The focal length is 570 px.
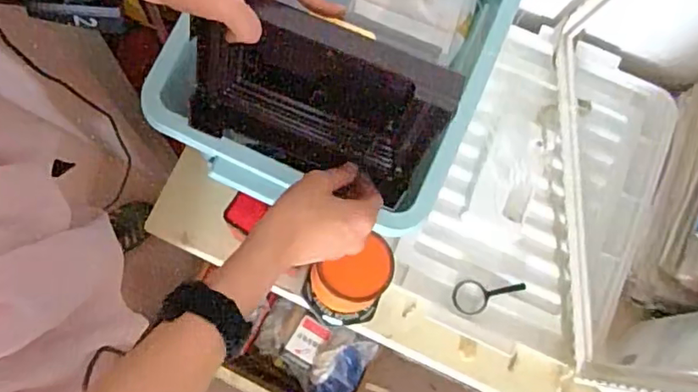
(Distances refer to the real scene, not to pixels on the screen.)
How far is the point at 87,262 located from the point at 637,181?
2.307 ft

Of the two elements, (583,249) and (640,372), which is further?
(583,249)

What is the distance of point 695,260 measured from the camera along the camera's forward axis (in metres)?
0.658

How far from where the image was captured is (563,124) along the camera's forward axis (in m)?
0.801

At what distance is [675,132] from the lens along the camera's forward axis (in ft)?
2.630

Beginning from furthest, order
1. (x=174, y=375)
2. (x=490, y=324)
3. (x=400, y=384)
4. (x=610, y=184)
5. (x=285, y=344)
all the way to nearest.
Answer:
(x=400, y=384) → (x=285, y=344) → (x=610, y=184) → (x=490, y=324) → (x=174, y=375)

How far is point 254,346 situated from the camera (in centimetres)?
121.4

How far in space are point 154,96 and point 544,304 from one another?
54.6cm

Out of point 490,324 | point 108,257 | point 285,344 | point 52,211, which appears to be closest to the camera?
point 52,211

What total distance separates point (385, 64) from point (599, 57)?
1.732 ft

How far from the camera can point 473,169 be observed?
0.801m

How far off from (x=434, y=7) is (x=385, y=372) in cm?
93.1

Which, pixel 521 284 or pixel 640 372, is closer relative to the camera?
pixel 640 372

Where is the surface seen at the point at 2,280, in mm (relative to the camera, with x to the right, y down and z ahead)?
(-245, 60, 384)

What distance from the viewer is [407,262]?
75.2 cm

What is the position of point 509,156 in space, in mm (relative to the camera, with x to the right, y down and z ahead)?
(207, -52, 777)

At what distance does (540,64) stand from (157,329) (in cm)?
66.7

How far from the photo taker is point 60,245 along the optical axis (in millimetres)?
469

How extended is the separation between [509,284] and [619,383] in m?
0.167

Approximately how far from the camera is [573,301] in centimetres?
77.2

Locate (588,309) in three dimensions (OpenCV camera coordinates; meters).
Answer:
(0.305, 0.146, 0.779)

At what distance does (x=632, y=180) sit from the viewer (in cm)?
82.0

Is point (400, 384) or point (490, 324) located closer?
point (490, 324)
